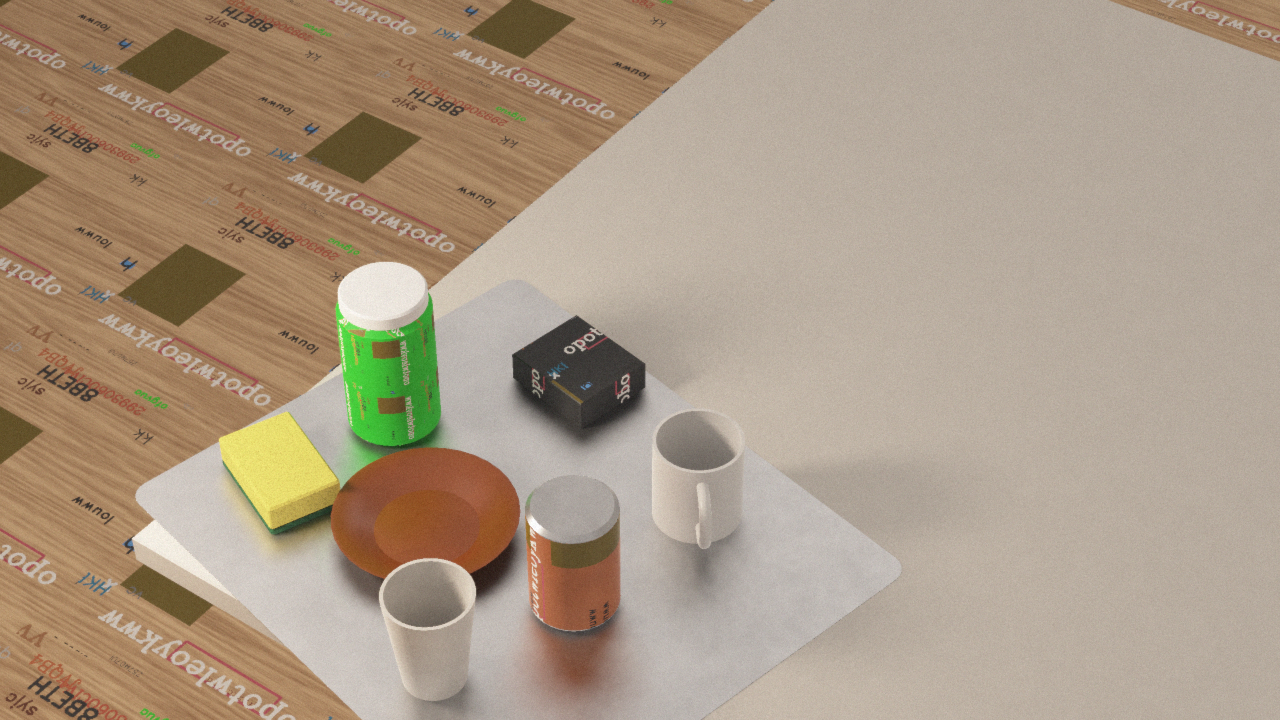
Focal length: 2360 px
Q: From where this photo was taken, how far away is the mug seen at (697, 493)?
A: It's roughly 1.90 metres from the lens.
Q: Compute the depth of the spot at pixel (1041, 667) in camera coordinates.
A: Its depth is about 1.85 metres.
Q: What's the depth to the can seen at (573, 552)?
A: Around 1.81 metres.
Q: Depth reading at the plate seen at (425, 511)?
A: 1.97 metres or so.
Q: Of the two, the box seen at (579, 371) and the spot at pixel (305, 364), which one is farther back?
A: I think the spot at pixel (305, 364).
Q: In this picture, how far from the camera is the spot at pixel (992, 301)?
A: That's 2.18 metres.
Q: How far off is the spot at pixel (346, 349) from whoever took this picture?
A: Its depth is about 1.97 metres.
